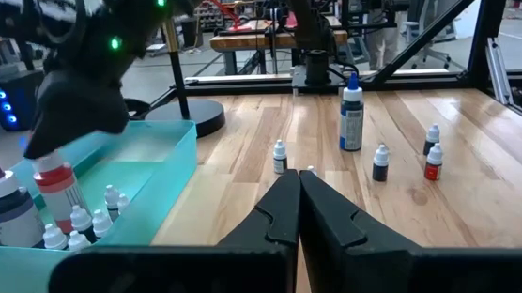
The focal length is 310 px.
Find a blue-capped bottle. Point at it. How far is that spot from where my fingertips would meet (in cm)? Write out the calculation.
Where the fingertips would meet: at (302, 186), depth: about 11.0 cm
Blue-capped bottle: at (352, 102), depth: about 44.1 cm
Ahead = object depth - fingertip depth = 44.1 - 11.0 = 33.1 cm
Right of the fingertips: about 10.3 cm
Down from the fingertips: about -6.3 cm
Straight-line distance = sqrt(ahead^2 + right^2 + down^2) = sqrt(33.1^2 + 10.3^2 + (-6.3)^2) = 35.2 cm
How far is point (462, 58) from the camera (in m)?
3.306
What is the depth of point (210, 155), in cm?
49.3
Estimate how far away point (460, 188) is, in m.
0.374
